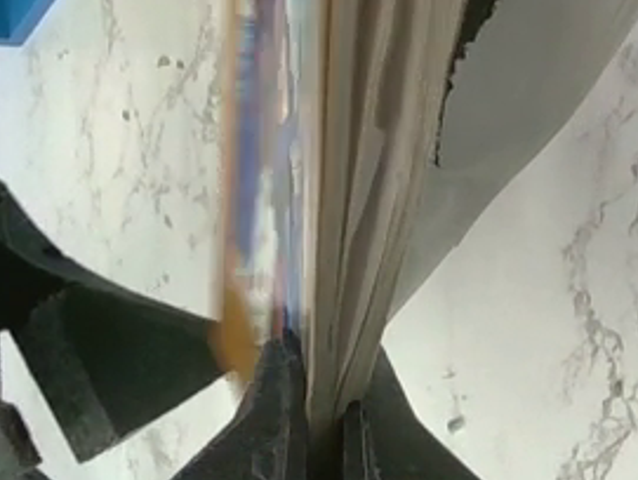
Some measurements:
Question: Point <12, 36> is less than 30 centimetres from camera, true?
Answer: no

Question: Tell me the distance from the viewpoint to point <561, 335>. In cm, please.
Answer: roughly 29.9 centimetres

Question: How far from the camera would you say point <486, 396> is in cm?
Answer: roughly 33.0 centimetres

